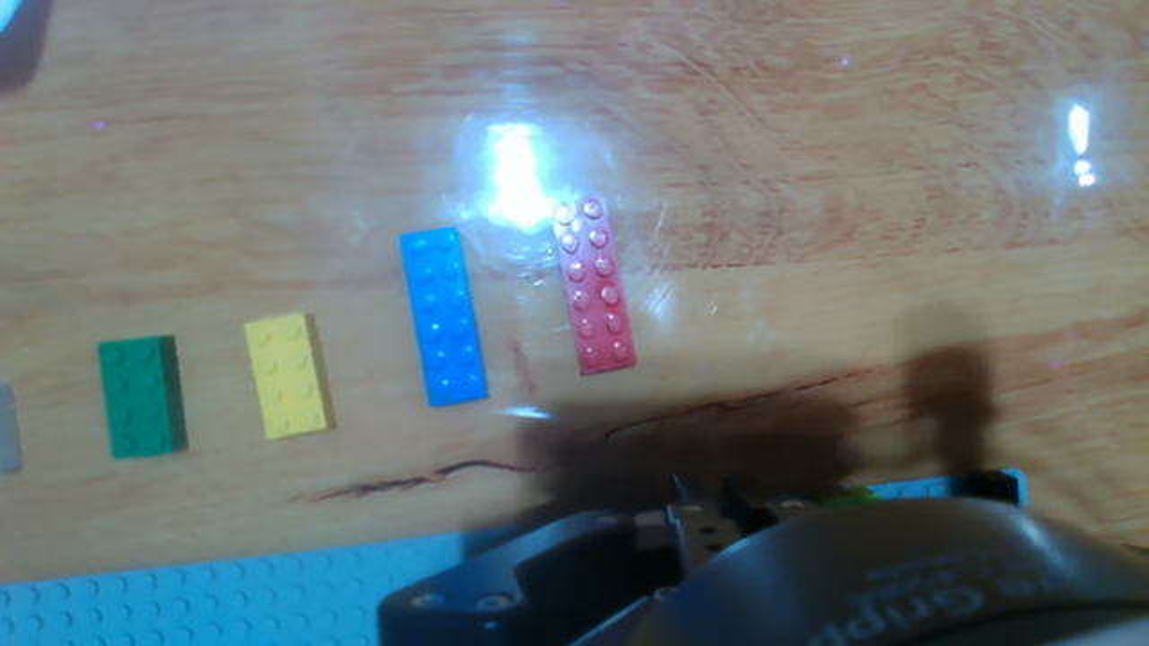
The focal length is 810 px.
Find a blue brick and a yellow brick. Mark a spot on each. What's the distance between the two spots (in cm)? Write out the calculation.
Blue brick: pixel (437, 286), depth ≈ 22.3 cm
Yellow brick: pixel (280, 349), depth ≈ 22.1 cm
Difference in the image plane ≈ 4.5 cm
Depth difference = 22.3 - 22.1 = 0.2 cm
Distance = √(difference in the image plane² + depth difference²) = √(4.5² + 0.2²) = 4.5 cm
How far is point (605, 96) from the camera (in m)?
0.233
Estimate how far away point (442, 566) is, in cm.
23.2
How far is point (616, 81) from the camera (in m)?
0.233
